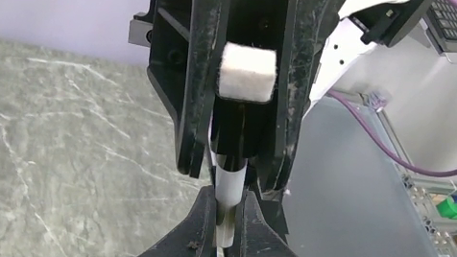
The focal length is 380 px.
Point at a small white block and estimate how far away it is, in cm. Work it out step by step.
Pixel: (248, 68)
Opposite edges: (220, 69), (276, 78)
Span in the image = √((276 − 220)² + (78 − 69)²) = 57 px
True span ≈ 1.3 cm
Depth = focal length × true span / span in the image = 380 × 1.3 / 57 = 8.7 cm
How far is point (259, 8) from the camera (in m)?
0.114
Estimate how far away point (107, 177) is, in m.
0.578
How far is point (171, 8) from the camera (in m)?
0.132
